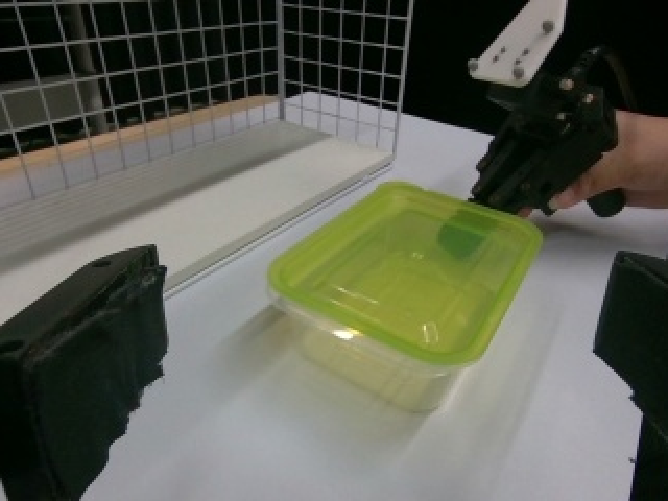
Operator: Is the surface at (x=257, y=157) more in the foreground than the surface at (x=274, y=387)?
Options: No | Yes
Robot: No
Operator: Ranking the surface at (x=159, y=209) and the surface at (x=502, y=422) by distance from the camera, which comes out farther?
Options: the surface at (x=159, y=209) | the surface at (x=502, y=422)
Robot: the surface at (x=159, y=209)
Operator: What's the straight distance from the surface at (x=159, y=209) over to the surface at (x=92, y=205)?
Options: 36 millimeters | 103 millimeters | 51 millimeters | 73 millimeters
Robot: 51 millimeters
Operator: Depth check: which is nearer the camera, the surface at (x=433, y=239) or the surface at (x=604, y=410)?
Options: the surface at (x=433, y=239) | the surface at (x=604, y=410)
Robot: the surface at (x=604, y=410)
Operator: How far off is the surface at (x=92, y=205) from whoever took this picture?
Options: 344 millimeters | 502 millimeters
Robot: 344 millimeters
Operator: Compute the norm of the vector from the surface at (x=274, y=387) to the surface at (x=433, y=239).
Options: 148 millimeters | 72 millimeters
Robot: 148 millimeters
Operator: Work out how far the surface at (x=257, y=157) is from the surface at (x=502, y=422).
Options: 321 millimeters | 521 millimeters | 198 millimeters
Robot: 321 millimeters
